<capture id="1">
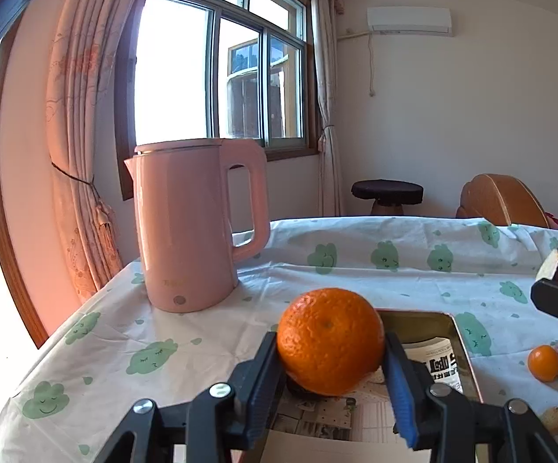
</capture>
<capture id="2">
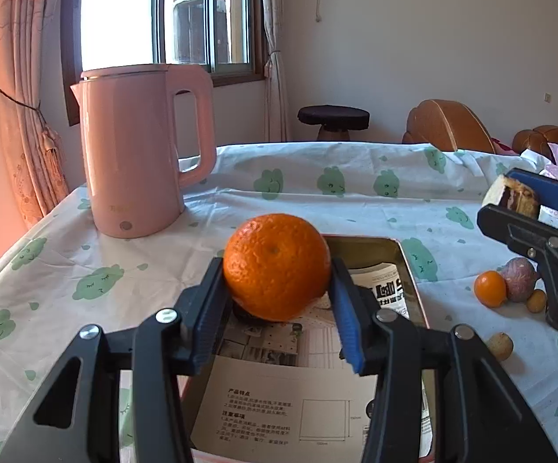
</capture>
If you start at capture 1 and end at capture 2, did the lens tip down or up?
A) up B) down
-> B
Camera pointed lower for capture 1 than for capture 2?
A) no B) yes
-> A
